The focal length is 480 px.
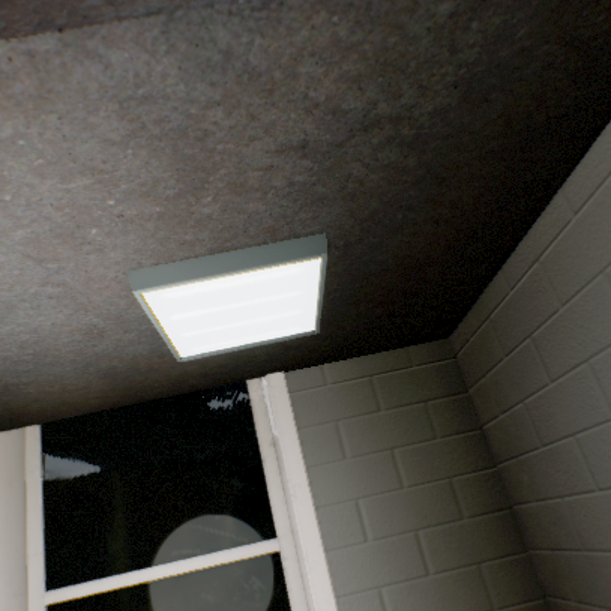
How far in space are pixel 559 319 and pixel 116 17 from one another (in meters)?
1.31

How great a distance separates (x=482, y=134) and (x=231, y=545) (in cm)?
180

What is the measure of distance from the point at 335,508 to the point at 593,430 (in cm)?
99

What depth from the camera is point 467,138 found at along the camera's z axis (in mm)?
1092

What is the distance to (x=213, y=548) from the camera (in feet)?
6.45

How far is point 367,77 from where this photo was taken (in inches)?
35.0

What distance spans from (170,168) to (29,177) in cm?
25

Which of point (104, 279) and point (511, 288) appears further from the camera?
point (511, 288)

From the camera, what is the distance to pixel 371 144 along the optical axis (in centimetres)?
104

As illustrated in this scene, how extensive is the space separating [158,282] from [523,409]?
4.31 ft

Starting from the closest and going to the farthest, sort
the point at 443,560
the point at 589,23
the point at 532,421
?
the point at 589,23
the point at 532,421
the point at 443,560

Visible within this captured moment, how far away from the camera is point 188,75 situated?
802mm

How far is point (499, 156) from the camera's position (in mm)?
1171

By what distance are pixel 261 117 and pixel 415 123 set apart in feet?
1.04

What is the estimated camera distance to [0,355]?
1422mm

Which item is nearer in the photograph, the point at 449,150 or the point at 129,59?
the point at 129,59

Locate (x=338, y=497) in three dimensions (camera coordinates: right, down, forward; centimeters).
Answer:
(14, 80, 190)

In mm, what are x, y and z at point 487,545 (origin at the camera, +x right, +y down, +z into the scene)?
(717, 955, 1831)

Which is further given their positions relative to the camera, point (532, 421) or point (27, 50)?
point (532, 421)

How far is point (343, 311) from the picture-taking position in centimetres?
172

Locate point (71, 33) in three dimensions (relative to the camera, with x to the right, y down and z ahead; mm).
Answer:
(-328, -373, 703)

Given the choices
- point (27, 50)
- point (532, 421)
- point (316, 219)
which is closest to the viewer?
point (27, 50)

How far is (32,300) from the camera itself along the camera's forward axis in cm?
122
